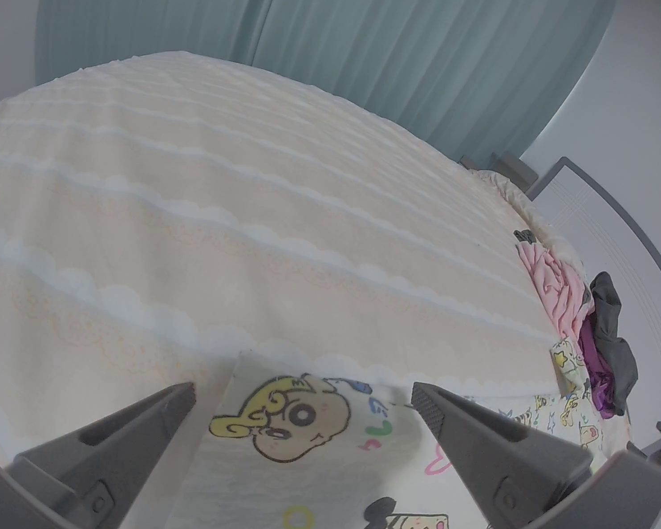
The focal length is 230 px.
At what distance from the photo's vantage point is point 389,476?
84mm

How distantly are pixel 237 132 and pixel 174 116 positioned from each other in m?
0.084

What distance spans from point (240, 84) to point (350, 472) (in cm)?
63.9

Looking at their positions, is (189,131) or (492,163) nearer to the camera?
(189,131)

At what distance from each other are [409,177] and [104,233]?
43.1 cm

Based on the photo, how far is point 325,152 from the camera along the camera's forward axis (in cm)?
29.6

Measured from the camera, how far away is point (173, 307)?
0.091m

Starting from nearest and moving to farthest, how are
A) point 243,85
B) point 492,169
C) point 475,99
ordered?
1. point 243,85
2. point 475,99
3. point 492,169

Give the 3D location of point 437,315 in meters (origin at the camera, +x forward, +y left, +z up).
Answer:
(0.178, -0.087, -0.040)

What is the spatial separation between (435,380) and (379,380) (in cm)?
4.6

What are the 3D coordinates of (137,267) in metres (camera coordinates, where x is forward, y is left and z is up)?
(0.093, 0.098, -0.001)

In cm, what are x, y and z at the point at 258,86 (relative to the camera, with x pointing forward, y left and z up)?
(45.3, 15.7, 42.6)

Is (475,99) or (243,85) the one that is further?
(475,99)

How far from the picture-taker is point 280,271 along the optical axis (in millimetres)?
135

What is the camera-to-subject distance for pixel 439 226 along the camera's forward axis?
307mm

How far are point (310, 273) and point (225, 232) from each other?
6.0 centimetres

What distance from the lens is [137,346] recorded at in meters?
0.073

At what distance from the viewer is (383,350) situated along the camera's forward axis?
131mm

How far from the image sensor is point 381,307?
0.154 metres

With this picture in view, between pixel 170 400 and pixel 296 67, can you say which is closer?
pixel 170 400

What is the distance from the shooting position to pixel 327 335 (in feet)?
0.399

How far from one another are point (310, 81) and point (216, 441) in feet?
4.328

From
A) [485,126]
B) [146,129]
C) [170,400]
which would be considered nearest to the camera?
[170,400]
